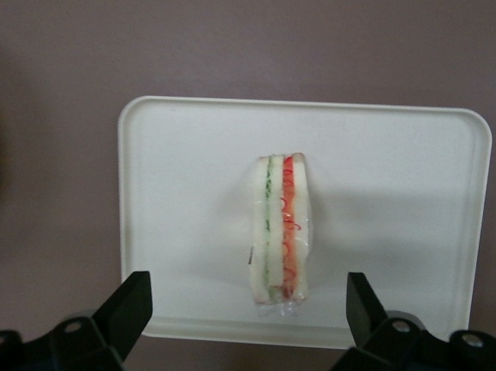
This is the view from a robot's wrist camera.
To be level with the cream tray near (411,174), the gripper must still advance 18.6cm.
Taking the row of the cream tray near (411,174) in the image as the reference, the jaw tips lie below it.
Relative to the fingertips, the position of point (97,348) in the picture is lower.
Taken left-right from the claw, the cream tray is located 15.4cm to the right.
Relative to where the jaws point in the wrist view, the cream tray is 1.7cm up.
